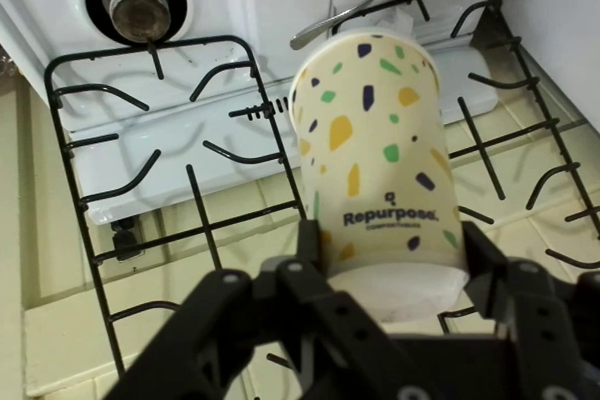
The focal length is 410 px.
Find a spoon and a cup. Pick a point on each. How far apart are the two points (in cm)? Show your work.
Spoon: at (312, 32), depth ~ 52.0 cm
Cup: at (364, 95), depth ~ 17.0 cm
Difference across the image ~ 17.3 cm
Depth difference = 52.0 - 17.0 = 35.0 cm
Distance = sqrt(difference across the image**2 + depth difference**2) = sqrt(17.3**2 + 35.0**2) = 39.0 cm
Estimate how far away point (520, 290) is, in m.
0.109
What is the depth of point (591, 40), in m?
0.532
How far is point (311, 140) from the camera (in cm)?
17.9
